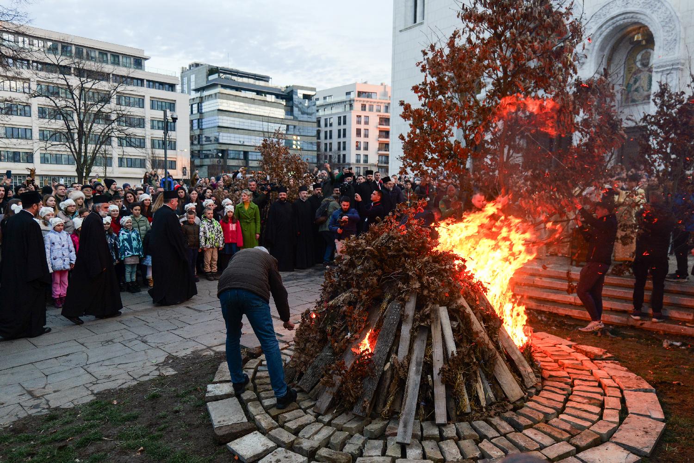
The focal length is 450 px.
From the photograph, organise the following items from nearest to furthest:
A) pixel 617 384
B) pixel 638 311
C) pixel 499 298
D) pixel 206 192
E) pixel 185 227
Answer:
pixel 617 384, pixel 499 298, pixel 638 311, pixel 185 227, pixel 206 192

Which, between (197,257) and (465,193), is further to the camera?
(197,257)

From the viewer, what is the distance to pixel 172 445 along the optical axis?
4.23 metres

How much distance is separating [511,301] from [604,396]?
2.50 metres

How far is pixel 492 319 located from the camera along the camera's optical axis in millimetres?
5082

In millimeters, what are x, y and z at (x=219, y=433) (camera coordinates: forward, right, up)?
(4238, -1202, -1898)

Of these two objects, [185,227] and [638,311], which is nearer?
[638,311]

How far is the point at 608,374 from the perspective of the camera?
5.44 metres

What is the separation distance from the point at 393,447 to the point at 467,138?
14.9 feet

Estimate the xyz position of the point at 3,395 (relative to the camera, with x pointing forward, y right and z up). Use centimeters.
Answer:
(524, -399, -190)

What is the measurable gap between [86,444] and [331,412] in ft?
7.62

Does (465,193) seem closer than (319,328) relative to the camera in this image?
No

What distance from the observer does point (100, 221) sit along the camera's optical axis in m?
8.23

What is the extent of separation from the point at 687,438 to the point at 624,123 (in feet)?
63.5

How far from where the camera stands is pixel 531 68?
6.34m

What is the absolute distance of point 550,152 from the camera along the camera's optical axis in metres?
7.06

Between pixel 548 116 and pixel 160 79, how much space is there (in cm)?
6833

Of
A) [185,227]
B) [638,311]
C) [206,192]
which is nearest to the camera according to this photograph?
[638,311]

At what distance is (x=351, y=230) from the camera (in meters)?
11.7

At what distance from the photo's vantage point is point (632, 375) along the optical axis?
5508 millimetres

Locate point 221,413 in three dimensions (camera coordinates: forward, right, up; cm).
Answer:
(459, -128, -185)

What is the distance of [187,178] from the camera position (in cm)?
5816

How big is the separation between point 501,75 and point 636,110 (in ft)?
53.2
